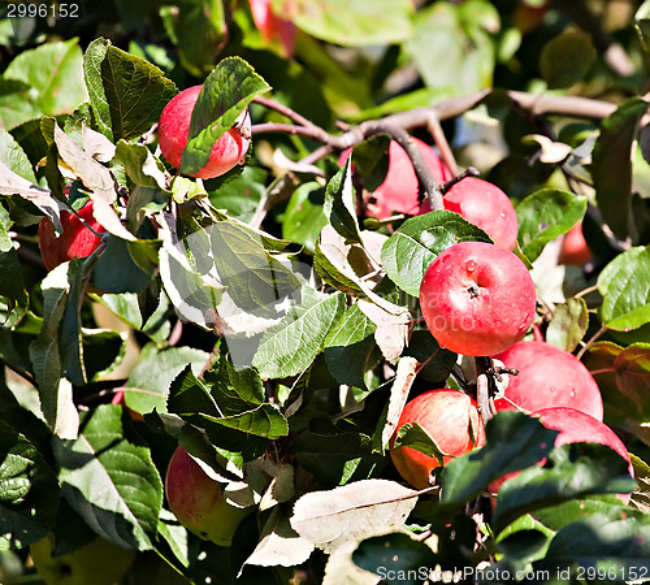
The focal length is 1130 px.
real distance the ripe red apple @ (x=576, y=434) to the green leaf @ (x=112, y=479):
0.252 m.
depth at the ripe red apple @ (x=576, y=434):
0.501 m.
depth to the green leaf @ (x=112, y=479):
0.607 m.
the spot at (x=367, y=203) camera depth:
0.671 m.
sensor-to-spot at (x=98, y=113) distance:
0.531 m.
the spot at (x=238, y=78) depth (from camera):
0.478 m.
the spot at (x=144, y=118) z distance from camera:
0.543 m.
direct distance the spot at (x=98, y=113)–the spot at (x=367, y=203):
0.194 m.
